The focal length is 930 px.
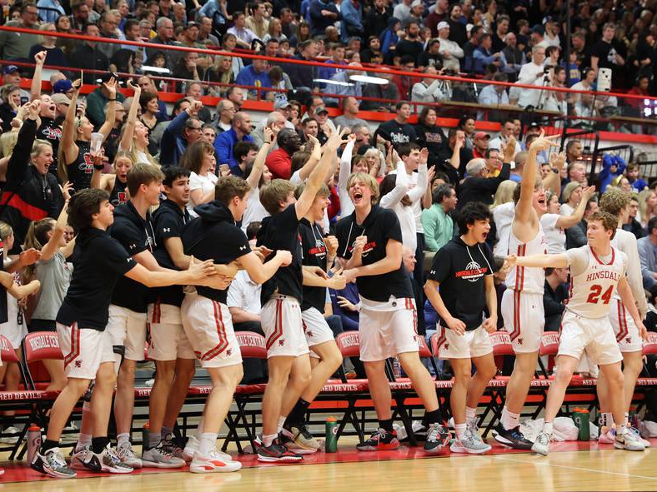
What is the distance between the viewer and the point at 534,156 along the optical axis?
768cm

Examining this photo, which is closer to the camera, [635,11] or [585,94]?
[585,94]

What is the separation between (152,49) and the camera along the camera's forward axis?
11.6 m

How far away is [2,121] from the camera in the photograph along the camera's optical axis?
33.1 ft

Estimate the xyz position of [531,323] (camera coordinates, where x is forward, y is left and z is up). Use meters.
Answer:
(8.13, -1.77, -0.68)

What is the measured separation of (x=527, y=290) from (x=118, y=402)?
3654mm

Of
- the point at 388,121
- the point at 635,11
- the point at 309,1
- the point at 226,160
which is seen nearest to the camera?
the point at 226,160

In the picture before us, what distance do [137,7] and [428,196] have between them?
690cm

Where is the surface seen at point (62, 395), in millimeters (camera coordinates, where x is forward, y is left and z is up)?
(6425, 1831, -1035)

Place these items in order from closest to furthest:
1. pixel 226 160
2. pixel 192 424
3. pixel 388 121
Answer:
pixel 192 424 → pixel 226 160 → pixel 388 121

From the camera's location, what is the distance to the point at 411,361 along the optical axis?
24.9 ft

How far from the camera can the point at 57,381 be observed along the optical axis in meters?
7.47

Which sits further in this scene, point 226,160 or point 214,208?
point 226,160

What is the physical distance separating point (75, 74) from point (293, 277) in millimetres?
5235

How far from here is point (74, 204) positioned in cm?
658

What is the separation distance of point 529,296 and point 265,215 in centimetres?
305

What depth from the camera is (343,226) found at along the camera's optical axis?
8.14m

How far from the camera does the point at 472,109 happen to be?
46.5ft

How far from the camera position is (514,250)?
27.8 feet

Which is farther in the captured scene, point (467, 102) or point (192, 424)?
point (467, 102)

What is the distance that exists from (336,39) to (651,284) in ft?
27.8

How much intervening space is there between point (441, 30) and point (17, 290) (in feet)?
43.0

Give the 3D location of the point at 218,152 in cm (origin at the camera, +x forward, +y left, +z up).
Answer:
(1107, 131, 111)
